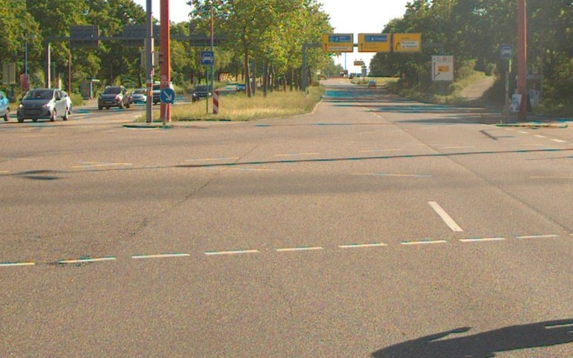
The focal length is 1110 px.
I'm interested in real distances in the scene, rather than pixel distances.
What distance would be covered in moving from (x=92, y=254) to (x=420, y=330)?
173 inches

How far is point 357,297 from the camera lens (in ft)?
27.9

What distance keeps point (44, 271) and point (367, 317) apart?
10.8 feet

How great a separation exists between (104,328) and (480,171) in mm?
14273

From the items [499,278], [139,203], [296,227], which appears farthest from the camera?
[139,203]

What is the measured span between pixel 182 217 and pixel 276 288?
15.6ft

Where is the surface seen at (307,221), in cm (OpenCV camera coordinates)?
(25, 47, 1313)

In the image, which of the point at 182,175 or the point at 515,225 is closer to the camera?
the point at 515,225

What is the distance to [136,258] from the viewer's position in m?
10.5

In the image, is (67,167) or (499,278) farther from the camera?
(67,167)

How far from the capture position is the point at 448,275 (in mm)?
9494

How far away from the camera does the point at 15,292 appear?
878cm

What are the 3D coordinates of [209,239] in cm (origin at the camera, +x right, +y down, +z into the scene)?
(-80, 59, 1171)

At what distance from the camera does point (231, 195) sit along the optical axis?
52.8ft

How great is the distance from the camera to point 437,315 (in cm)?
787

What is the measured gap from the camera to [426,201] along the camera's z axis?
49.9 ft

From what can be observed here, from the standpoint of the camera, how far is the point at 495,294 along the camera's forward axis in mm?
8524

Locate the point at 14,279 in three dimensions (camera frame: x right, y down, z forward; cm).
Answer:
(-229, 80, 952)

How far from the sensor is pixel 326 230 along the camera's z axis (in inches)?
487

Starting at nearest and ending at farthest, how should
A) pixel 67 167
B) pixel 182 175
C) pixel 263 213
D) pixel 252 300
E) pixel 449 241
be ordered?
pixel 252 300 → pixel 449 241 → pixel 263 213 → pixel 182 175 → pixel 67 167

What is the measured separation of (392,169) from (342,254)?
10403mm

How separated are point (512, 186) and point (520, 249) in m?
7.01

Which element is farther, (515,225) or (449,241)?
(515,225)
